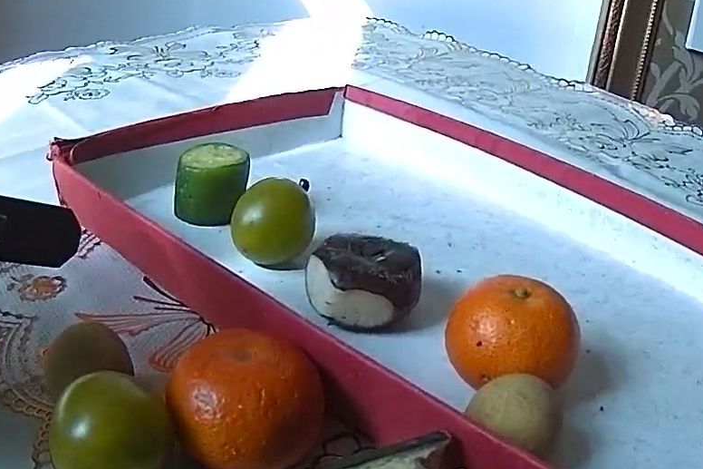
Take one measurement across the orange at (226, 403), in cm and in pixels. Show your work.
Physical span ~ 4.2 cm
Opposite edges: (167, 403), (323, 403)
Span in pixels = 323 - 167 = 156 px
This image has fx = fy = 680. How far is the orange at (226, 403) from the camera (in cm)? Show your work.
Depth = focal length * physical span / span in pixels = 680 * 4.2 / 156 = 18.3 cm
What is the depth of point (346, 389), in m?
0.185
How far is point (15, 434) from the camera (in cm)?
18.0
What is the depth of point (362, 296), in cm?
22.8
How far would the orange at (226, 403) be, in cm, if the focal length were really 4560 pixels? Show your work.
Depth = focal length * physical span / span in pixels = 4560 * 4.2 / 156 = 122.8 cm
